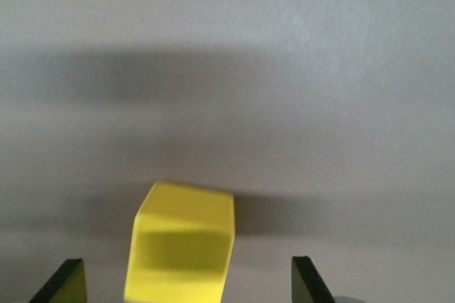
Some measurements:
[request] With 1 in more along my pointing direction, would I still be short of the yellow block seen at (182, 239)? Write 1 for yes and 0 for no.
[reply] 0
